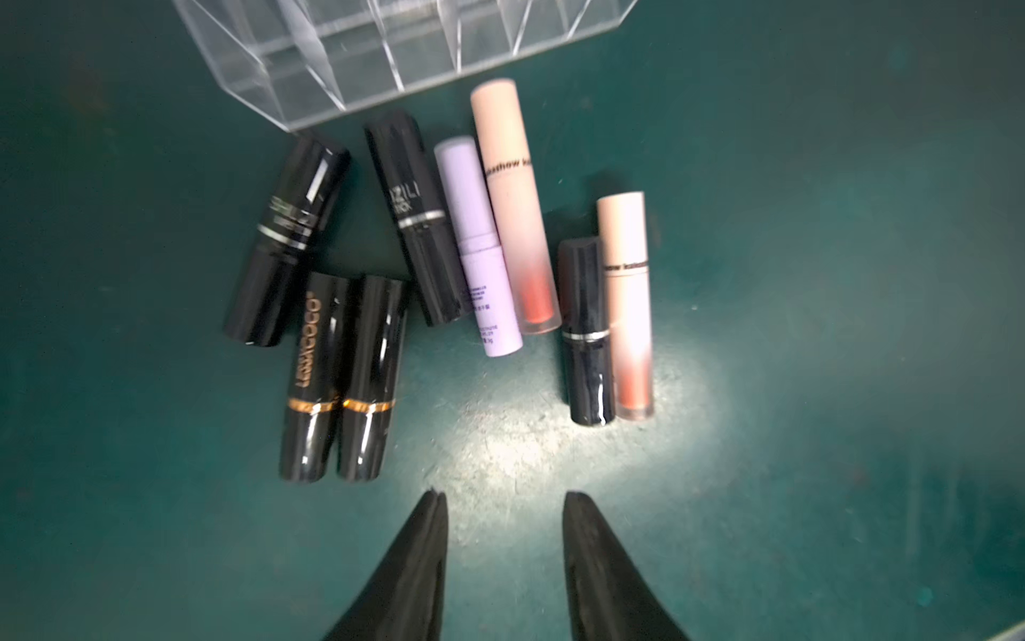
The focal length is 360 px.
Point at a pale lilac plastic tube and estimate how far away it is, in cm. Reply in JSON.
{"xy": [460, 172], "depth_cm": 14.0}
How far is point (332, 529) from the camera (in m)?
0.165
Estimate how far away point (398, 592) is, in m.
0.062
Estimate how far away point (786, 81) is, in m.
0.164
